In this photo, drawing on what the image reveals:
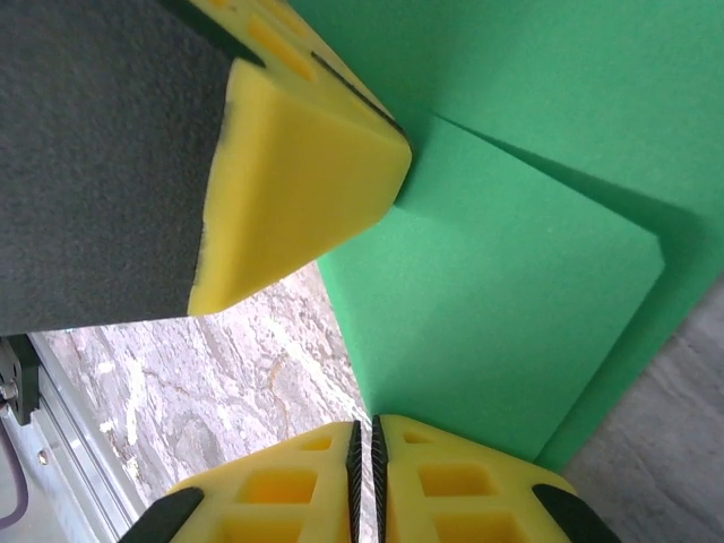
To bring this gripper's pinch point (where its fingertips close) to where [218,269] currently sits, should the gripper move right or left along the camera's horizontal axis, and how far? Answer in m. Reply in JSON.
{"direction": "left", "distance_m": 0.020}

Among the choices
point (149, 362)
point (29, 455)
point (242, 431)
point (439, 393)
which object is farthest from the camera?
point (29, 455)

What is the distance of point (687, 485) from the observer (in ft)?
0.20

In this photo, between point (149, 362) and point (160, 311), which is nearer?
point (160, 311)

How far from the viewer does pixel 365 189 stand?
69mm

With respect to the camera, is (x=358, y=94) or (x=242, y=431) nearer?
(x=358, y=94)

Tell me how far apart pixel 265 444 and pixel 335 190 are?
92mm

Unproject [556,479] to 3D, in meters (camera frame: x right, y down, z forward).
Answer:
(0.028, 0.031, 0.065)

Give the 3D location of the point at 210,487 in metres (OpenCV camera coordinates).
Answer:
(-0.022, 0.031, 0.064)

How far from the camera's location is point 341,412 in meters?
0.10

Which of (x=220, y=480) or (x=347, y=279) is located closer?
(x=220, y=480)

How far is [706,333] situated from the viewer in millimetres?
56

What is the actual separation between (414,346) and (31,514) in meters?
0.46

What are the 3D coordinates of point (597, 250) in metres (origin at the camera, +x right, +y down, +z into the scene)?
(0.033, -0.003, 0.061)

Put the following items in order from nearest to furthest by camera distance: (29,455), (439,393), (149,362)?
(439,393)
(149,362)
(29,455)

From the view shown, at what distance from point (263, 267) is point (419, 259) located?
0.098 ft

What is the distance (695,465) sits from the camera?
0.195 ft

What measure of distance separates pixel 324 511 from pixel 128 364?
0.16 meters

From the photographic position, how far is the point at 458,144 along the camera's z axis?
0.234 feet

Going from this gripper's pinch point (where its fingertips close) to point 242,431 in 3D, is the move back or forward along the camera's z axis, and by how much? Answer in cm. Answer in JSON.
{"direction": "forward", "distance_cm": 4.0}

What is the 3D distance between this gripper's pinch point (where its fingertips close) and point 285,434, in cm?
3.5

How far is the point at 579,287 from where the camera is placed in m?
0.06

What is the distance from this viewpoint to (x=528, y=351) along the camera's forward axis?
0.230 feet

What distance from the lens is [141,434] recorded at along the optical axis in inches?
7.39

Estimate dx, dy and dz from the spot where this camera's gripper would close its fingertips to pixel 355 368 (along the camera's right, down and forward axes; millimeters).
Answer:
(-3, -15, 2)

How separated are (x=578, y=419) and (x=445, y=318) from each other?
26 millimetres

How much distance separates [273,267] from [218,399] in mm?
91
